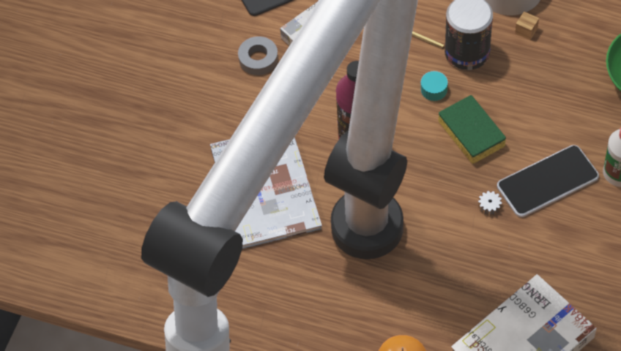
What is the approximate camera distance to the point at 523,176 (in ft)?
8.704

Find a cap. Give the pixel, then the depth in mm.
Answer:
[433, 85], 2732 mm

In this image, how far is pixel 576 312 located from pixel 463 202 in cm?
26.4

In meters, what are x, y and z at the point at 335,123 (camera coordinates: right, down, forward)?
(0.041, -0.083, 2.729)

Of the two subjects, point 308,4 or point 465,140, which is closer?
point 465,140

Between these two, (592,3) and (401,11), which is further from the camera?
(592,3)

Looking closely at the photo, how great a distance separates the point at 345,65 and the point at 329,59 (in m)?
0.714

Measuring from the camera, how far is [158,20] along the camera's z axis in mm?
2854

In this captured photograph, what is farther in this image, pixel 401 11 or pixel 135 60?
pixel 135 60

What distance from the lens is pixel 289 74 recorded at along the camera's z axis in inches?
81.34

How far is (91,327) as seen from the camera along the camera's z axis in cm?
255.5

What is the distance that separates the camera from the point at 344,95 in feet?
8.487

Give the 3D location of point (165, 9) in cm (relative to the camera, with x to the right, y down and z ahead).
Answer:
(-24.4, -28.1, 286.5)

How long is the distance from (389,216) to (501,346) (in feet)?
0.896

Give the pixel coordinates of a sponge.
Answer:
(471, 129)

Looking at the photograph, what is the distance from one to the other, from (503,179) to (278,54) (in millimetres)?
438

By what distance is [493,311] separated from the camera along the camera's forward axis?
2.505 m

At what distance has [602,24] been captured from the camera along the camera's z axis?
281.1 cm

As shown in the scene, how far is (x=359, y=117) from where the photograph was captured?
2.370 metres
